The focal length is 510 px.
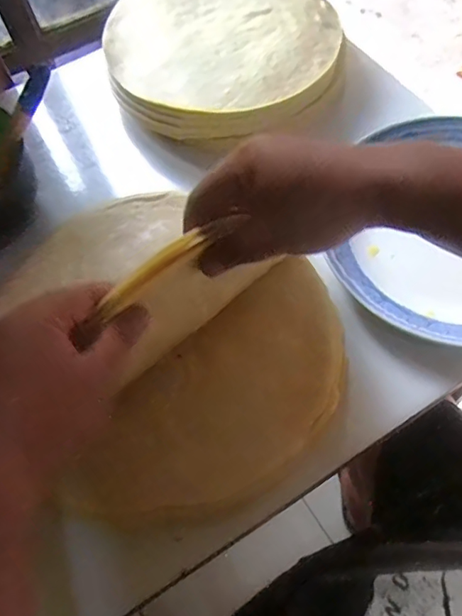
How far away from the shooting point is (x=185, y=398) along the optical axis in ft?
1.36

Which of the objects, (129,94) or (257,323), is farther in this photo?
(129,94)

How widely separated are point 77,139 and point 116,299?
59.9 centimetres

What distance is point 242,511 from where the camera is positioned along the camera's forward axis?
0.39 metres

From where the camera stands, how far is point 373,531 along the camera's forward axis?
50.8 centimetres

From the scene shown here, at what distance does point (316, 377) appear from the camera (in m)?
0.42

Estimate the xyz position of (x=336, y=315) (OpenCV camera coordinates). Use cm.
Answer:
(9.5, 0.7, 45.5)

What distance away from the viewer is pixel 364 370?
43.9 centimetres

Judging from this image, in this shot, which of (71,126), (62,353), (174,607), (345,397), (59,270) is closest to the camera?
(62,353)

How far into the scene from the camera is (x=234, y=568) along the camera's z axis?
0.97 metres

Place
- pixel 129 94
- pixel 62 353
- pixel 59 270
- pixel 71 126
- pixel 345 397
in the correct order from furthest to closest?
pixel 71 126, pixel 129 94, pixel 59 270, pixel 345 397, pixel 62 353

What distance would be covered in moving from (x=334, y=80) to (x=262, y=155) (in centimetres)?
32.3

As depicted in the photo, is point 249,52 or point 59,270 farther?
point 249,52

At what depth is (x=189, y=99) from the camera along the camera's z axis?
0.55 meters

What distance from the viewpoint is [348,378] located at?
43.3 cm

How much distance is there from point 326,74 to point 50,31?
1.374 ft

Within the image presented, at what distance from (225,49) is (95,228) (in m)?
0.26

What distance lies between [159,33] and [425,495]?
1.900ft

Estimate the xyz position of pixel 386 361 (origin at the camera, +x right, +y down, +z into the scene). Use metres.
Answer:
(0.138, 0.048, 0.444)

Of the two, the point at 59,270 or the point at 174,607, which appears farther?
the point at 174,607

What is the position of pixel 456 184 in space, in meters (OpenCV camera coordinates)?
(0.122, -0.066, 0.277)

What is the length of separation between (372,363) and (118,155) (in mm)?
596

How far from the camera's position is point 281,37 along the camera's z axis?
1.909 feet
